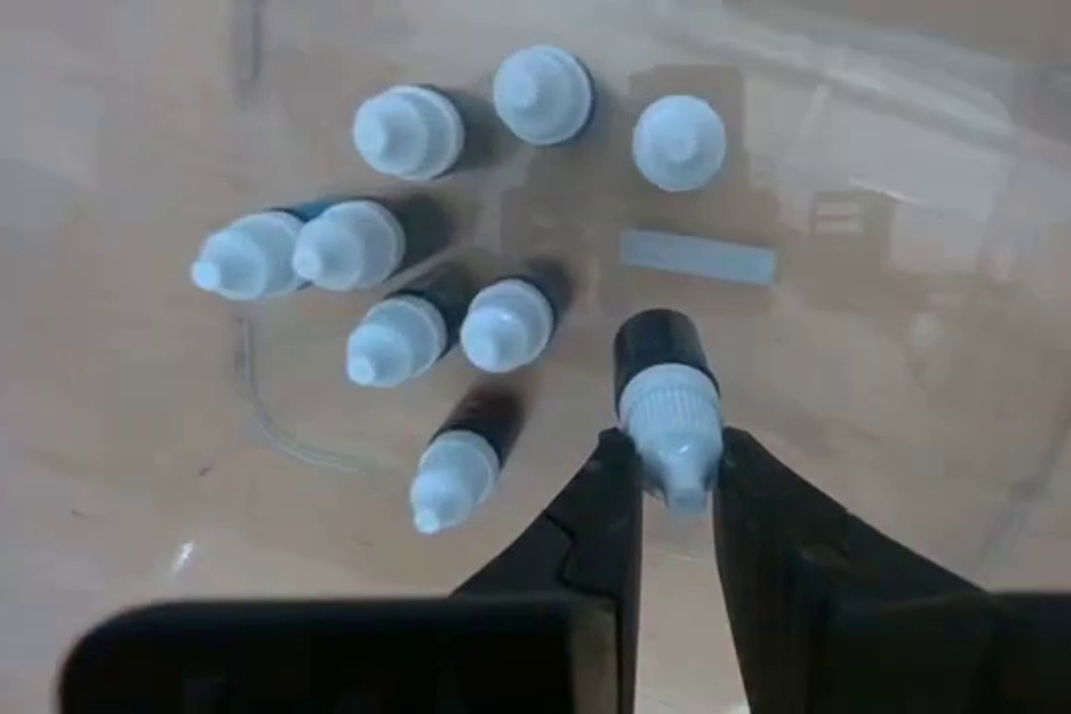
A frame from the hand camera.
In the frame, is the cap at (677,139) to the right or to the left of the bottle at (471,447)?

right

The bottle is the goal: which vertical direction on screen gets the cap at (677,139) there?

down

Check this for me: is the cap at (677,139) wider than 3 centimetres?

no

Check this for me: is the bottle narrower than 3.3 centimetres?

yes

